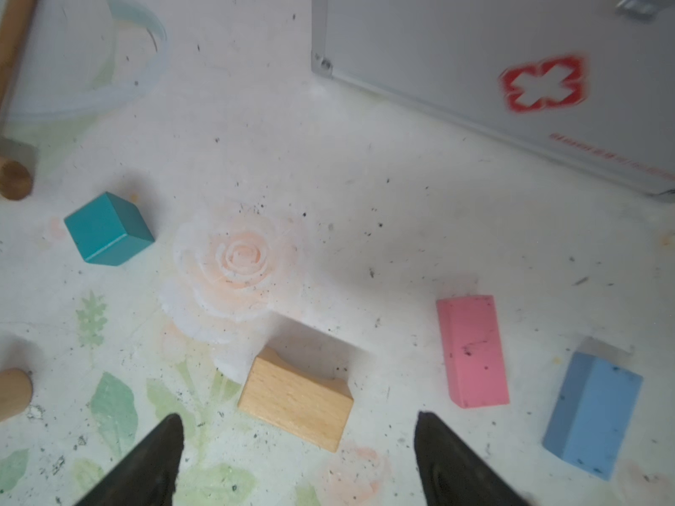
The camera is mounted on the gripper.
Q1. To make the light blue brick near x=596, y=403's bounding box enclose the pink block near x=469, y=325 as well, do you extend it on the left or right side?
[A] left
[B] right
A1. [A]

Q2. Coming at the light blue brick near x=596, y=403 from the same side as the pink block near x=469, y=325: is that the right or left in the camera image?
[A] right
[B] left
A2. [B]

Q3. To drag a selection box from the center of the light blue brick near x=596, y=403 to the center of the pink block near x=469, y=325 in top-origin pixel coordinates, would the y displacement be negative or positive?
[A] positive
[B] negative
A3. [B]

